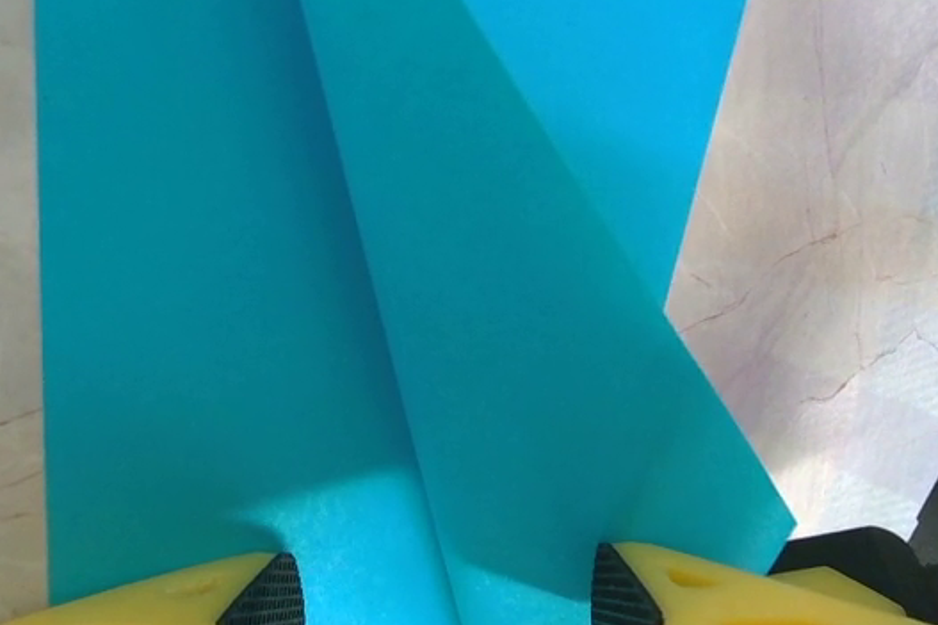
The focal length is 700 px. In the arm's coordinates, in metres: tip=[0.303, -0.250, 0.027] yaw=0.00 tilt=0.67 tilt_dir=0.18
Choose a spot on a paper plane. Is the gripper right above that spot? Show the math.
Paper plane: at (404, 332)
Going straight down, the gripper lands at: (398, 544)
Gap right in the picture ≈ -0.001 m
Gap up in the picture ≈ 0.033 m
Picture right, in the arm's axes = (cos(yaw), sin(yaw)) = (cos(0.00), sin(0.00)) = (1.000, 0.000)
Picture up, in the arm's axes = (-sin(yaw), cos(yaw)) = (0.000, 1.000)
Move = gap right × picture right + gap up × picture up = -0.001 × (1.000, 0.000) + 0.033 × (0.000, 1.000) = (-0.001, 0.033) m
Target = tip + move = (0.303, -0.250) + (-0.001, 0.033) = (0.302, -0.217) m
Distance to move = √((-0.001)² + 0.033²) = 0.033 m
Lined up (within 0.02 m)? 0.033 ≥ 0.02, so no
